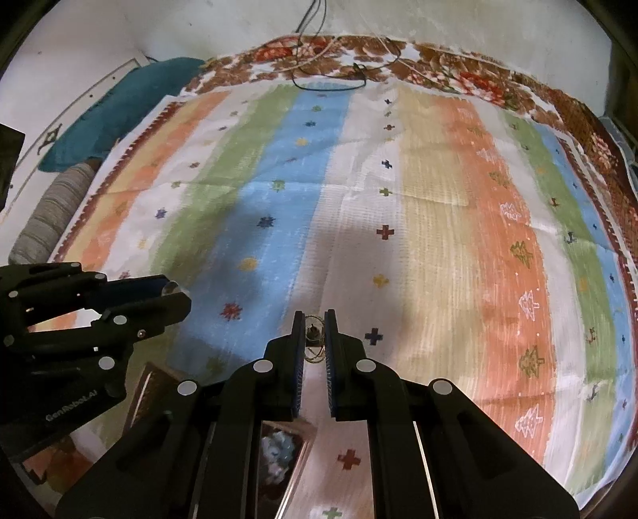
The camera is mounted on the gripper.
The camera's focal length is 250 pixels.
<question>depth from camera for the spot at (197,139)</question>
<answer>42.7 cm</answer>
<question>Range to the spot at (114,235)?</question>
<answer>31.7 cm</answer>
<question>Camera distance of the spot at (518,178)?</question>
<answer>30.1 cm</answer>
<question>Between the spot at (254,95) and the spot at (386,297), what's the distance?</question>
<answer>57.7 cm</answer>
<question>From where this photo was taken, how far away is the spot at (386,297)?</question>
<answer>23.0 cm</answer>
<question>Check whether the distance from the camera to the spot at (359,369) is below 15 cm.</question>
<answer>yes</answer>
